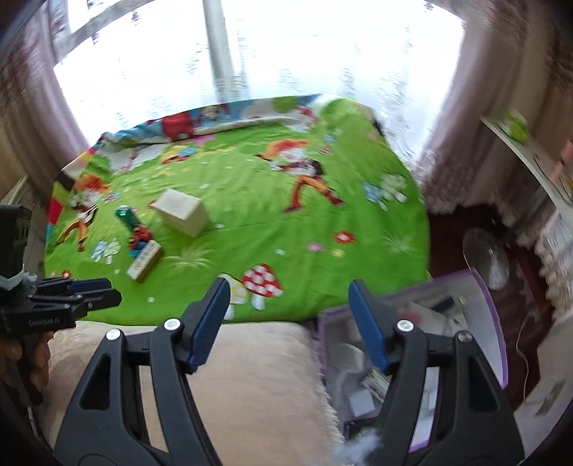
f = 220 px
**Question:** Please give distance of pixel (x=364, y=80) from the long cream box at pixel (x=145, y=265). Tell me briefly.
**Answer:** My estimate is 33.8 in.

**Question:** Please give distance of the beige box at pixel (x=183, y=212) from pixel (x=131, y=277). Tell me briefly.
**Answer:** My estimate is 6.3 in.

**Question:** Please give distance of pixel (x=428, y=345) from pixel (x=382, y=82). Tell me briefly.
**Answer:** My estimate is 36.0 in.

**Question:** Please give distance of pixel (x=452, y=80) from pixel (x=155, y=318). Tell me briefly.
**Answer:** My estimate is 44.6 in.

